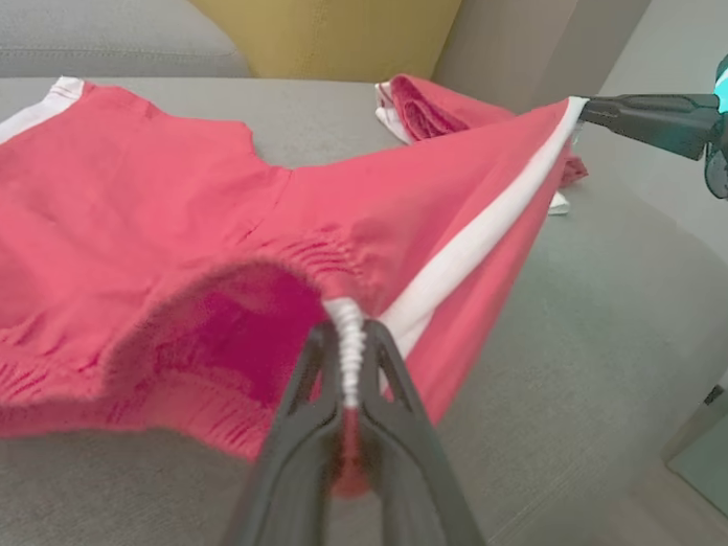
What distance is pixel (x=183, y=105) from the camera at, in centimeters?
About 41.9 cm.
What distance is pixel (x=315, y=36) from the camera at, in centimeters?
About 71.9 cm.
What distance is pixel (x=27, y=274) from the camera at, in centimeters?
About 21.5 cm.
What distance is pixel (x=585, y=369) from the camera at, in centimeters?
About 34.4 cm.
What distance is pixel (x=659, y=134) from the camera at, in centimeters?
About 30.9 cm.
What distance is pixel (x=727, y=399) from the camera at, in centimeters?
About 91.3 cm.
